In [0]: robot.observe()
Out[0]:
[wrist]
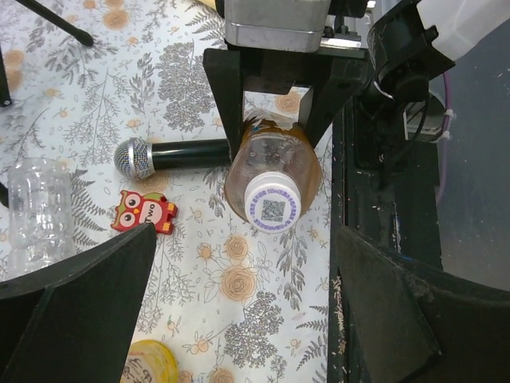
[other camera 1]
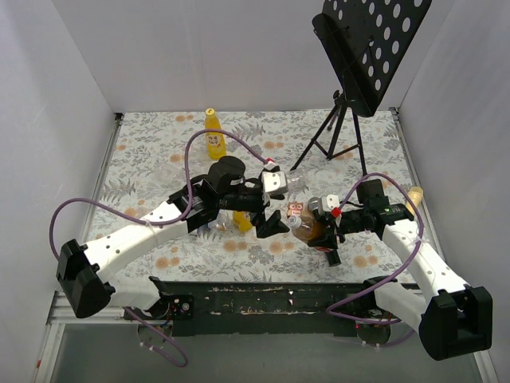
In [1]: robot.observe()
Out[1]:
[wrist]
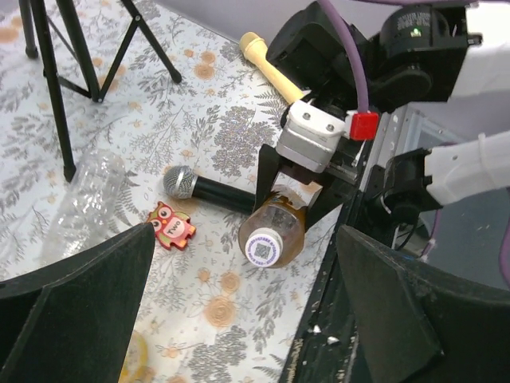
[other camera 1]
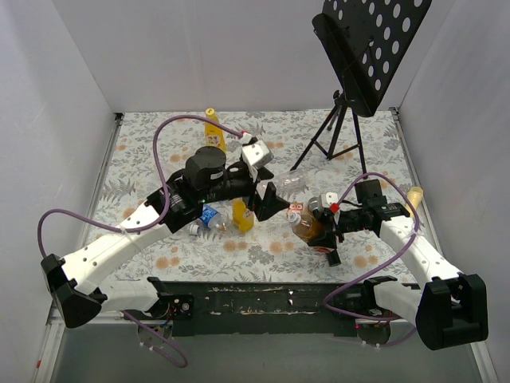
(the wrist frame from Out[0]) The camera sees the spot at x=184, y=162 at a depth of 38.1 centimeters.
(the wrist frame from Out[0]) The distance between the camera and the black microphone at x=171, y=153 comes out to 37.6 centimeters.
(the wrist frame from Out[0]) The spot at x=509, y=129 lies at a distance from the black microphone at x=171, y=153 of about 48.2 centimeters.
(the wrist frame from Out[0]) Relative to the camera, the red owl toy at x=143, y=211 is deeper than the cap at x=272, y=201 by 21.2 centimeters.
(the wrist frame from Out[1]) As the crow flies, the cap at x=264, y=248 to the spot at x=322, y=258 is 26.2 centimeters.
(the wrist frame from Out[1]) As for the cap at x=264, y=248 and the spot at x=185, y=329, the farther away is the spot at x=185, y=329.
